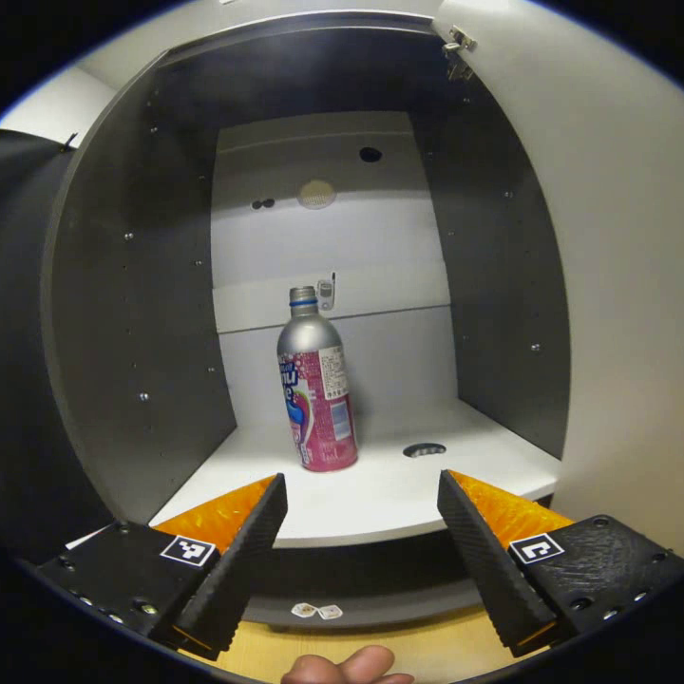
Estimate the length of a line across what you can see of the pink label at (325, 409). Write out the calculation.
True size ≈ 5.7 cm
Edges: (288, 414), (349, 406)
Size in the image = √((349 − 288)² + (414 − 406)²) = 62 px
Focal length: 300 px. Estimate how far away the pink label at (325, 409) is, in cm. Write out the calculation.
Distance from the camera = focal length × true size ÷ size in the image = 300 × 5.7 ÷ 62 = 27.6 cm
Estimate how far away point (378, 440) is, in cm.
32.6
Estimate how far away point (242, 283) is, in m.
0.41
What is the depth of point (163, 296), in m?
0.26
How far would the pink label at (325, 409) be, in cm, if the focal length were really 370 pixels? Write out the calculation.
Distance from the camera = focal length × true size ÷ size in the image = 370 × 5.7 ÷ 62 = 34.0 cm
